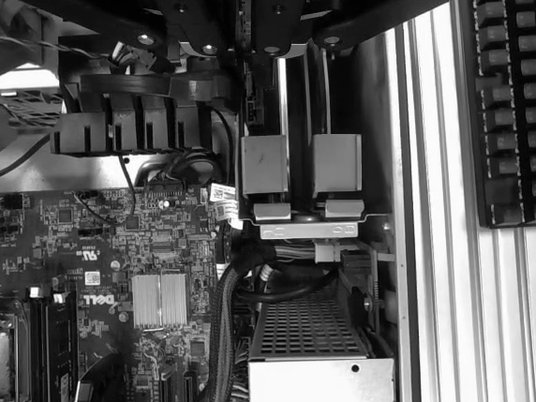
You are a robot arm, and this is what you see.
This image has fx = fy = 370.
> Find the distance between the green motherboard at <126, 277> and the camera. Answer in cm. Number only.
31.3
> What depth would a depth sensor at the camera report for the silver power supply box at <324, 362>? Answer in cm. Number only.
15.9
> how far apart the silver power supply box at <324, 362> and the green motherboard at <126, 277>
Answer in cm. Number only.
21.0
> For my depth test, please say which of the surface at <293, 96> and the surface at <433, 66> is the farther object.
surface at <433, 66>
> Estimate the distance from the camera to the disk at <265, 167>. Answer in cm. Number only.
17.0
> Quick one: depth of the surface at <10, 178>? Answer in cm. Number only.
33.3
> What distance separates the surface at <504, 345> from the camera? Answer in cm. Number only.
32.0
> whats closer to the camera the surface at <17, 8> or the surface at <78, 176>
surface at <17, 8>
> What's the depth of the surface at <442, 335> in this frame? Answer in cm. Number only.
32.4
